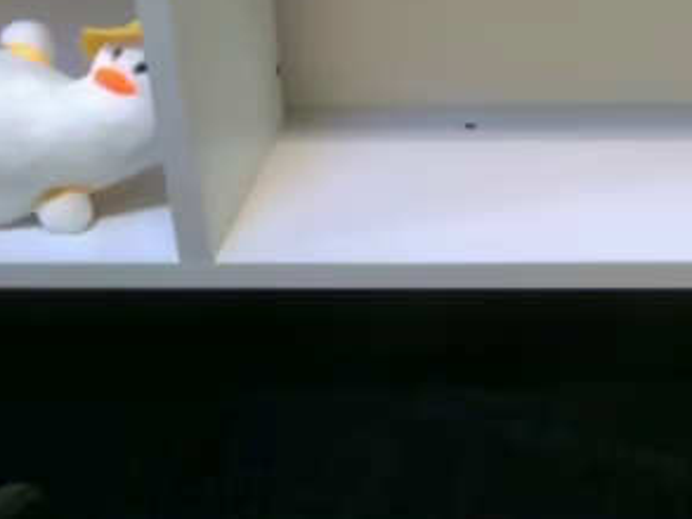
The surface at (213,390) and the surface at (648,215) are twenty-two centimetres apart.
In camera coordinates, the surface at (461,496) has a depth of thirty-one centimetres.
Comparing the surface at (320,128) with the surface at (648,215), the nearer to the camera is the surface at (648,215).
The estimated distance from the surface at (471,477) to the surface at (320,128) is twenty-two centimetres.
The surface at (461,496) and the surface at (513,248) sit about ten centimetres from each other.
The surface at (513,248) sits thirty-one centimetres from the camera.
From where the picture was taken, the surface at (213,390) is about thirty-nine centimetres away.
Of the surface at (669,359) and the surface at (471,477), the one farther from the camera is the surface at (669,359).
